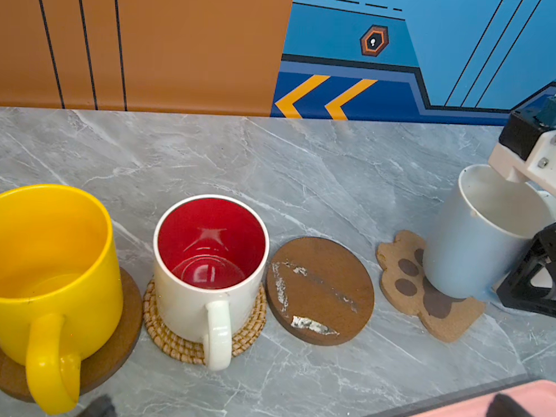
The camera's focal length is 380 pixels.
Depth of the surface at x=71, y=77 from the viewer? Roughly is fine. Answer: 0.48 metres
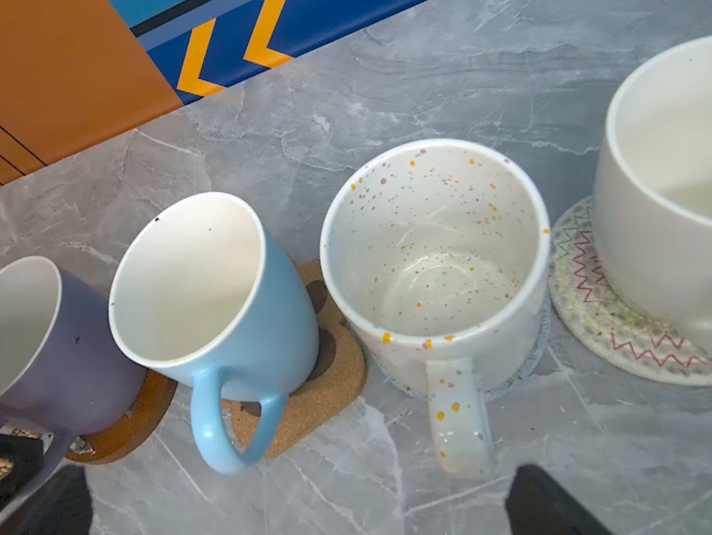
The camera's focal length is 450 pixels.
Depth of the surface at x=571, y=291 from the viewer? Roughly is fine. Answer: 0.26 metres
